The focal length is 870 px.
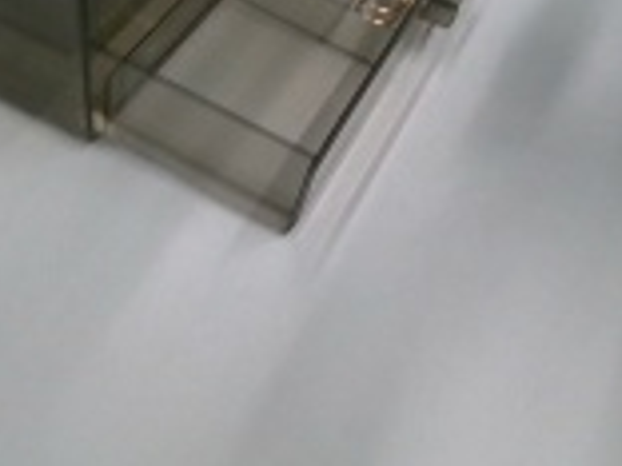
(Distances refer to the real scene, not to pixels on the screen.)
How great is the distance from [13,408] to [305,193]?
0.306 feet

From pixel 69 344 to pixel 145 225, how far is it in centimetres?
4.2

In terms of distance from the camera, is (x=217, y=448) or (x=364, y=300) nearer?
(x=217, y=448)

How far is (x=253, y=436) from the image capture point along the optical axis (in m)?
0.22

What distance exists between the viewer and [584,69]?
0.32 meters

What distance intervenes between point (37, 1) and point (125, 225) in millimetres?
65

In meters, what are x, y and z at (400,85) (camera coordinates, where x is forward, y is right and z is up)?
(0.296, 0.031, 0.051)

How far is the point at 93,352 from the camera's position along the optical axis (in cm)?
22.3

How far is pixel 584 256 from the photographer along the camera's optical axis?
268 millimetres

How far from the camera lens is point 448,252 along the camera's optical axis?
26.0 cm

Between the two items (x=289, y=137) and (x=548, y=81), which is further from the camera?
(x=548, y=81)

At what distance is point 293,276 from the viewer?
9.70 inches

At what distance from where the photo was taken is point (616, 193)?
0.28 metres

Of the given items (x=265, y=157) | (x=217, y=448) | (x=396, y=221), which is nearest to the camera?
(x=217, y=448)

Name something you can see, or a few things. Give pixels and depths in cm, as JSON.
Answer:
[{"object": "drawer", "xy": [293, 41], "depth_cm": 29.6}]

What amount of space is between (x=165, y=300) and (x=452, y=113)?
0.12 metres

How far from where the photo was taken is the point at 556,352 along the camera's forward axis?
0.811 ft

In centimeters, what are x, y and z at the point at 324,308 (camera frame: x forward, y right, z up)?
(24.2, 0.4, -2.1)
